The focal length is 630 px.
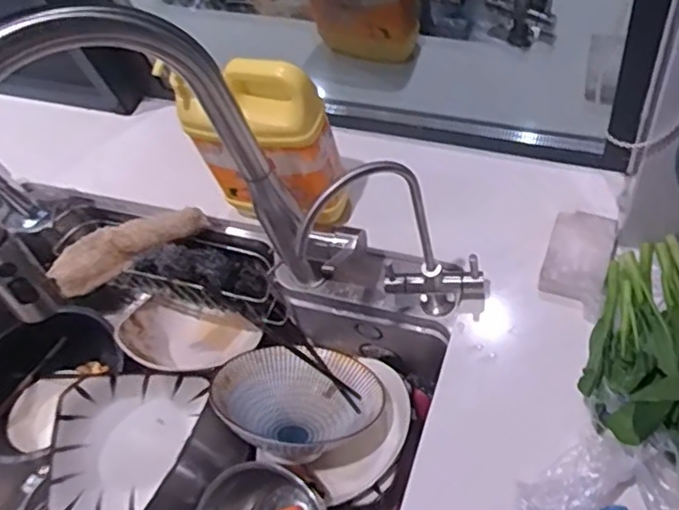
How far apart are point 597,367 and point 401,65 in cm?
54.0

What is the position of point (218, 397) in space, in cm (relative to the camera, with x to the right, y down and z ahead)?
(-12.9, 16.1, 75.0)

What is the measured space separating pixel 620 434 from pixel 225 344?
614 mm

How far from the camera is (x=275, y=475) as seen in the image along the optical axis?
751 millimetres

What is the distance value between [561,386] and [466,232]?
0.215 m

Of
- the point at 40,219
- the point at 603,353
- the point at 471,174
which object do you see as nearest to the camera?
the point at 603,353

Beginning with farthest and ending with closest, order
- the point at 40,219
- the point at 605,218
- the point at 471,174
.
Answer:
the point at 40,219 → the point at 471,174 → the point at 605,218

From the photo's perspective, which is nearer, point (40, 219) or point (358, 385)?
point (358, 385)

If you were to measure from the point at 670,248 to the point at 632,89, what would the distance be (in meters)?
0.177

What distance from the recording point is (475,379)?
2.107ft

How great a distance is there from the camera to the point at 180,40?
0.492 meters

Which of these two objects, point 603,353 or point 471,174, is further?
point 471,174

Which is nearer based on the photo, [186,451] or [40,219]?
[186,451]

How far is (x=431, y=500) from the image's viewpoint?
588mm

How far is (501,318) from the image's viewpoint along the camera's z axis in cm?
68.0

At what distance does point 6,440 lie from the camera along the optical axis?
3.000ft

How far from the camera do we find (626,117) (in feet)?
2.123

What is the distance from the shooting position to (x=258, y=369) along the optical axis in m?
0.840

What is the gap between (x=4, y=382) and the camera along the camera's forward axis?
3.049ft

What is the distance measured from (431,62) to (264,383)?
1.661 ft

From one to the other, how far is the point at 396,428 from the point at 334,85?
0.484 metres

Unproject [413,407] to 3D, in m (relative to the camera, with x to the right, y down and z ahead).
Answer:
(0.097, 0.190, 0.788)

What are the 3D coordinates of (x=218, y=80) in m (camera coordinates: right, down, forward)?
(-0.094, -0.142, 0.535)
